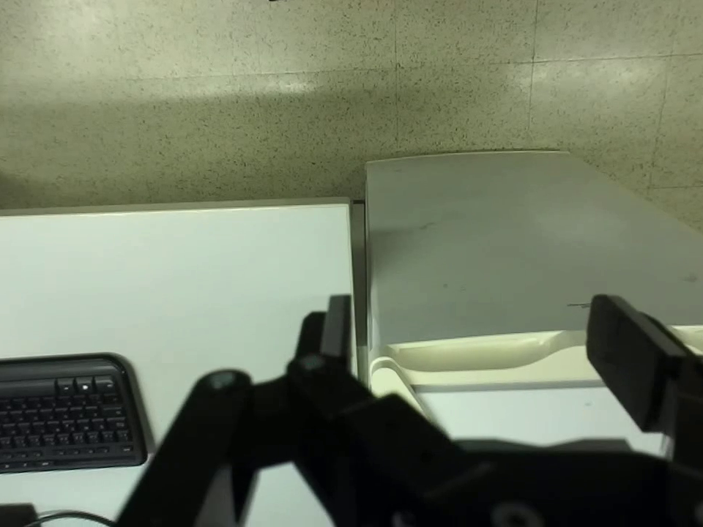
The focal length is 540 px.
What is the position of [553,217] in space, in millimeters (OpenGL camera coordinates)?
(303, 70, -793)

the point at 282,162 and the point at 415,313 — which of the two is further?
the point at 282,162

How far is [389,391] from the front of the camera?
492mm

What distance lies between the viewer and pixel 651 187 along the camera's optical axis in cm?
118.1

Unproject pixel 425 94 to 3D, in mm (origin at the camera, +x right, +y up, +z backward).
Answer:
(156, 358, -1129)

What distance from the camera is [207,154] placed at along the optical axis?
120.3 cm

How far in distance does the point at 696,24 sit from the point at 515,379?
0.973 metres

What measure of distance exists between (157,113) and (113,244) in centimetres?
62.4

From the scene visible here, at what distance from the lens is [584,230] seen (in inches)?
29.03

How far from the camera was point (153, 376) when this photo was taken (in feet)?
2.334

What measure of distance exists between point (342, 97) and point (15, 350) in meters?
0.756

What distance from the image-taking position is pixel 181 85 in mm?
1146

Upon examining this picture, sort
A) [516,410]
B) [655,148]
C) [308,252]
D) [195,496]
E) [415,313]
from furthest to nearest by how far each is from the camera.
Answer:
[655,148]
[308,252]
[415,313]
[516,410]
[195,496]

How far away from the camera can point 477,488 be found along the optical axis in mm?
76

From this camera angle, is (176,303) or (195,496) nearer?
(195,496)

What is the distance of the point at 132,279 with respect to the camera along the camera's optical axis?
0.660m

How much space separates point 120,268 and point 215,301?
0.386 feet

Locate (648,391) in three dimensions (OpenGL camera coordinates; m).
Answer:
(0.074, -0.032, -0.132)

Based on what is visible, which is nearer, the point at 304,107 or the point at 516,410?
the point at 516,410

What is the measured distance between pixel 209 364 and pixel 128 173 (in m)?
0.700

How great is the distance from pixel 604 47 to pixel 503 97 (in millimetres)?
220

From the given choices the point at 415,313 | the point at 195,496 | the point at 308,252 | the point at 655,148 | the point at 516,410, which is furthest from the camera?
the point at 655,148

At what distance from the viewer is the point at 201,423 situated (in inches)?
3.90
